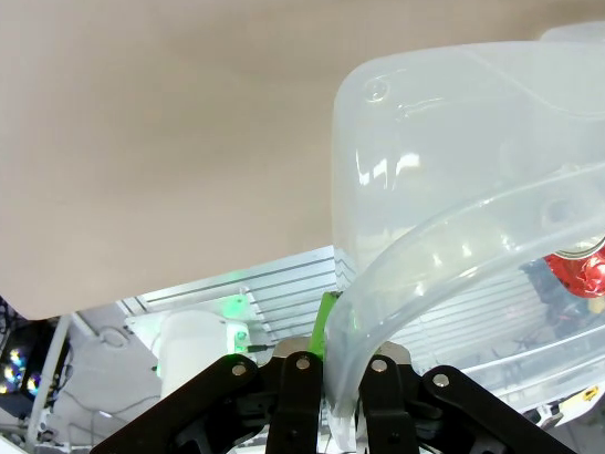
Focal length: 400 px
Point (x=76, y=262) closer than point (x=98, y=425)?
yes
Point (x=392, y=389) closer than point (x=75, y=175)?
yes
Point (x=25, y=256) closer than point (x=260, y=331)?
yes
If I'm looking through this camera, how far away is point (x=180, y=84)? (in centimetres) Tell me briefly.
Roughly 29.8 centimeters.
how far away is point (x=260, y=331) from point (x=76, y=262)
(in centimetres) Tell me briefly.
Around 39.5 centimeters.
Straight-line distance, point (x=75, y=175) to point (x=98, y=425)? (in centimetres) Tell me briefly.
~290.2 centimeters
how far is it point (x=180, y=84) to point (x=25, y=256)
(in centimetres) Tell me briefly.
29.0 centimeters
